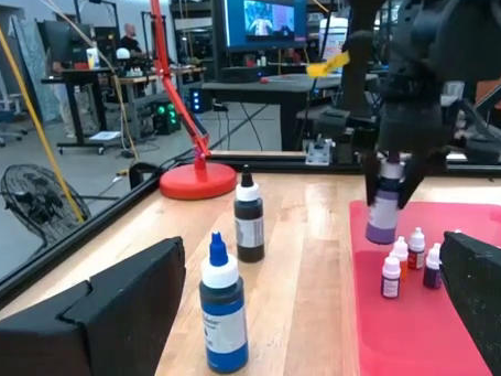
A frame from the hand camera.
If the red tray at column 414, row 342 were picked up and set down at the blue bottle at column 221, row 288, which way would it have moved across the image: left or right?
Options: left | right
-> left
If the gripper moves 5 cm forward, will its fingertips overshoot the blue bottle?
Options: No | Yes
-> No
